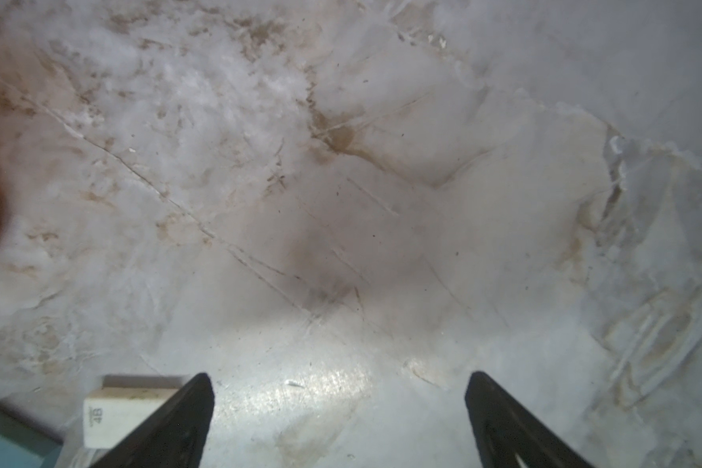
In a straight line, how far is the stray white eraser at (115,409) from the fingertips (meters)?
0.118 meters

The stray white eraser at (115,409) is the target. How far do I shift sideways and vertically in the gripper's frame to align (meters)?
0.110 meters to the left / 0.040 meters down

